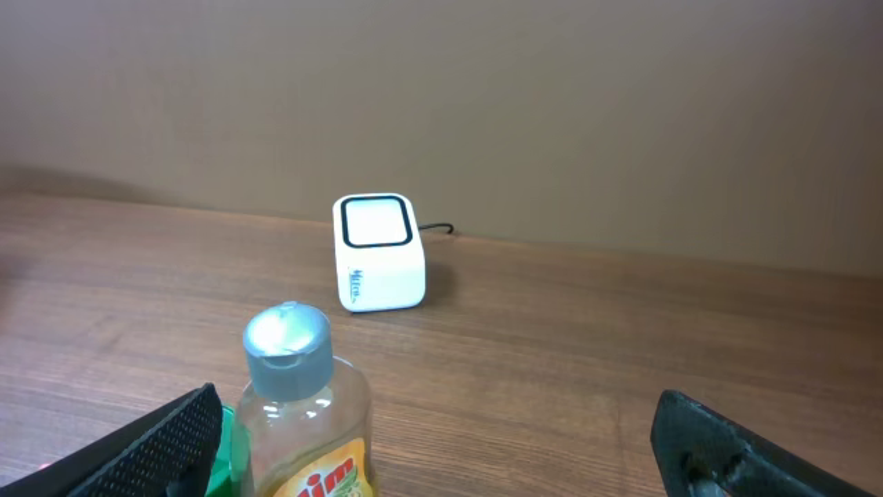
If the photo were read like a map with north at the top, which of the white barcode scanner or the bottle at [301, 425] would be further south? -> the bottle
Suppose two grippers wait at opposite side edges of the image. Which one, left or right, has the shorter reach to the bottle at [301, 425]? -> left
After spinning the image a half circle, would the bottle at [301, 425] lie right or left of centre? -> right
